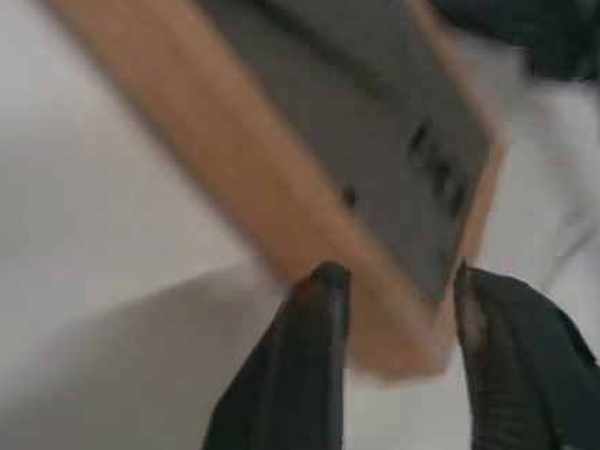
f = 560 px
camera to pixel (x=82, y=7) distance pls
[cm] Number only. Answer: 10.9
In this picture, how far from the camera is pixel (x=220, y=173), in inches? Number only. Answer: 4.8
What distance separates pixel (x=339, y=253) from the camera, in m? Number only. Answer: 0.121
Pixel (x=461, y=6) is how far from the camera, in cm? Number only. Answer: 23.0
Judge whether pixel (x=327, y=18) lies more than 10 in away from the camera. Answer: no
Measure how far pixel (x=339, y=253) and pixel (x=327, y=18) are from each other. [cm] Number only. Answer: 6.1
